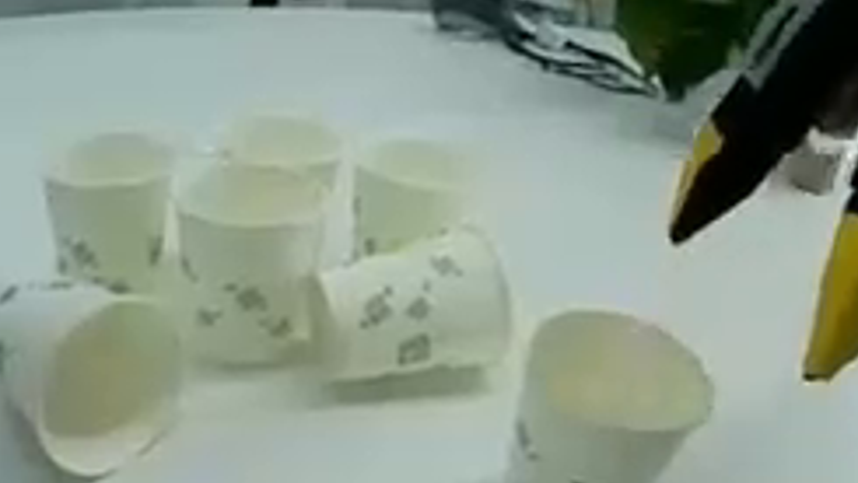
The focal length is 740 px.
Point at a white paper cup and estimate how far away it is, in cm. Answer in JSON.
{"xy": [250, 218], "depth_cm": 31.1}
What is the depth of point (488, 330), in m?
0.348
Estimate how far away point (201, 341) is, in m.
0.339
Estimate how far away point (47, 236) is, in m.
0.412
